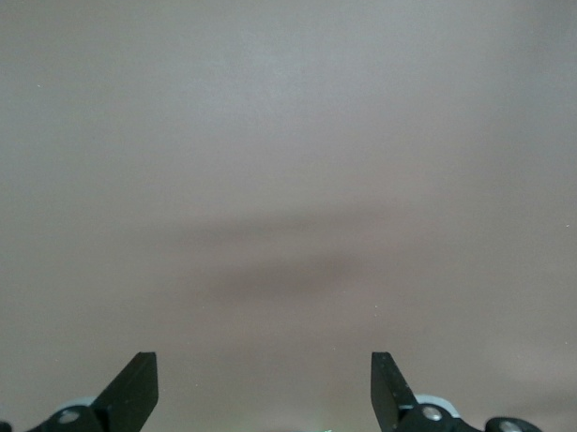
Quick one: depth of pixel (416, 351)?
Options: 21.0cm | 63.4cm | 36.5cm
63.4cm
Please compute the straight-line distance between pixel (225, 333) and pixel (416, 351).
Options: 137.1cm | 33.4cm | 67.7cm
33.4cm
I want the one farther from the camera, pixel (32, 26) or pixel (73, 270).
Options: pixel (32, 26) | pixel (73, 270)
pixel (73, 270)
